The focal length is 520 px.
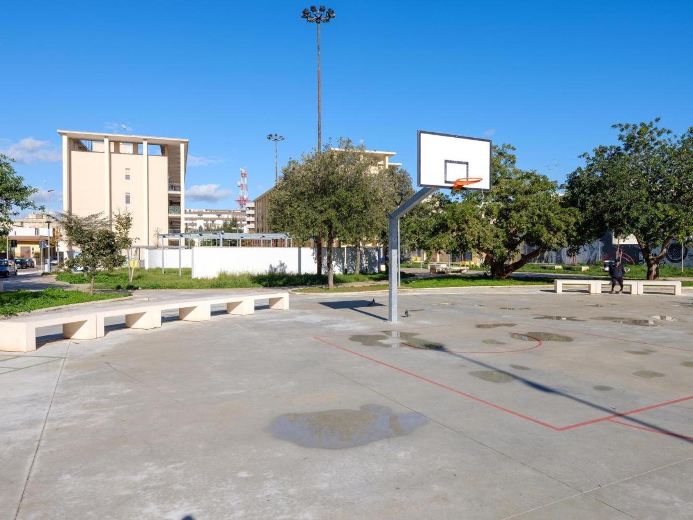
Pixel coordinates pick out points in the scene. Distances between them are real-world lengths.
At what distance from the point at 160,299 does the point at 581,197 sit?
77.6 feet

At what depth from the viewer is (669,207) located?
2755 centimetres

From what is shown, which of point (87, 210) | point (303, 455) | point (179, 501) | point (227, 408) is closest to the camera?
point (179, 501)

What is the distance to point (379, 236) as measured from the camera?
31.4m

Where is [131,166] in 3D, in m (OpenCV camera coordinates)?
(-25.03, -10.90, 61.17)

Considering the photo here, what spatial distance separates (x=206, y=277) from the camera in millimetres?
33181

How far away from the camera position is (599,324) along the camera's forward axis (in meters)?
14.8

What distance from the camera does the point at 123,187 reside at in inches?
2392

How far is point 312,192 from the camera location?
2522 centimetres

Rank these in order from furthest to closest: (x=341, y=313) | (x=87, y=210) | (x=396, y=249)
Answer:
(x=87, y=210), (x=341, y=313), (x=396, y=249)

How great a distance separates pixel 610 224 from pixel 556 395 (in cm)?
2525

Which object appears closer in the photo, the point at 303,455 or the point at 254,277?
the point at 303,455

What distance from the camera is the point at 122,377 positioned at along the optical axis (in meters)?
8.84

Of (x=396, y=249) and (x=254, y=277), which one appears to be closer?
(x=396, y=249)

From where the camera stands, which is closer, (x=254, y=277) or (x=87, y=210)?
(x=254, y=277)

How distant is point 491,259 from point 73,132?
4880 cm

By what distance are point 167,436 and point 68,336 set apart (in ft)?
27.7

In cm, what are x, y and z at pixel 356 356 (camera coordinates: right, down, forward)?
(20, 194, 1046)

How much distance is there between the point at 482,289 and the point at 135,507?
82.2 feet

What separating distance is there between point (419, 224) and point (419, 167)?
17411 millimetres

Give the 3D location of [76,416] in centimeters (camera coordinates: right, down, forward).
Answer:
(-347, 201, 677)

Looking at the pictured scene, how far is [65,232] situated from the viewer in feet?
81.6

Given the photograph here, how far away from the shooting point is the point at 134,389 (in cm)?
809
